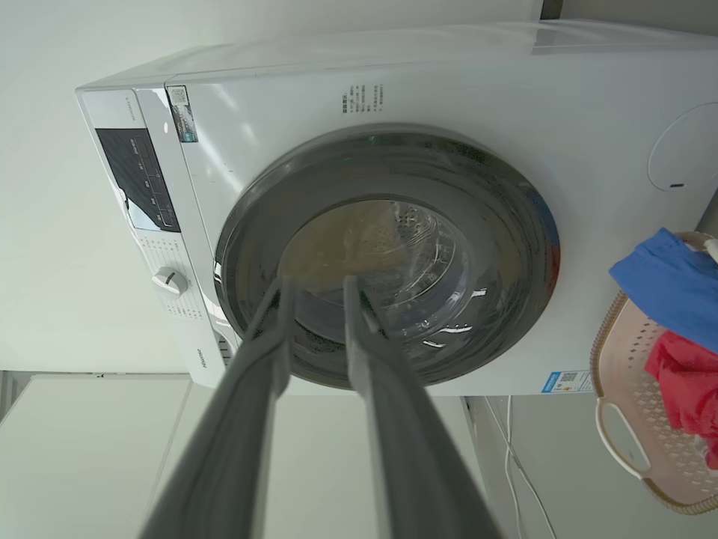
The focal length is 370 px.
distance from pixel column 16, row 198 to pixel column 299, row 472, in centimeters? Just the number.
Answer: 135.2
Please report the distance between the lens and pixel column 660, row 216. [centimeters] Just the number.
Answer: 53.8
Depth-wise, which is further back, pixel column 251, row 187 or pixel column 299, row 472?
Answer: pixel column 299, row 472
